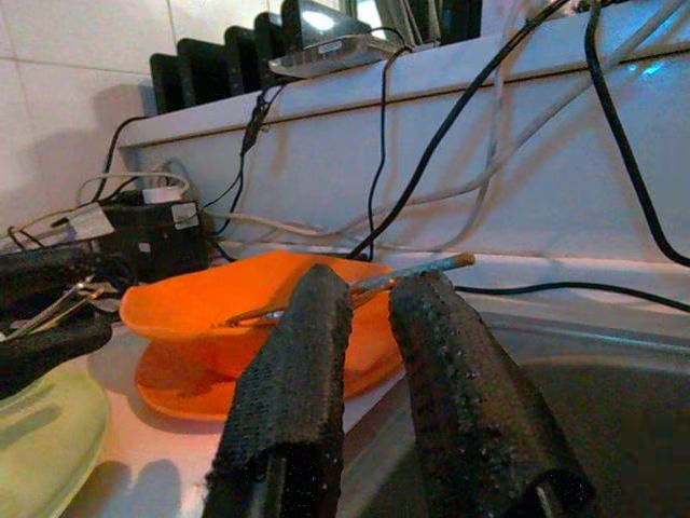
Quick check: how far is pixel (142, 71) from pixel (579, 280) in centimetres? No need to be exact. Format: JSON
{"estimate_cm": 76}
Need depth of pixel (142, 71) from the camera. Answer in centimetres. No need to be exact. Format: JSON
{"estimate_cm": 76}
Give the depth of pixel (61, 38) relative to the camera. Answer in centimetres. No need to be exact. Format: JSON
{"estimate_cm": 66}
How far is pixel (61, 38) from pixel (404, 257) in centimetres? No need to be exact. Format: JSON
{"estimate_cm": 63}
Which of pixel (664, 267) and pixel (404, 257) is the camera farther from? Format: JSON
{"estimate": "pixel (404, 257)"}
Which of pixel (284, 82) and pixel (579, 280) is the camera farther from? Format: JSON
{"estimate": "pixel (284, 82)"}
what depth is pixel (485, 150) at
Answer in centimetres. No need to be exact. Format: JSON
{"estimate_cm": 38}
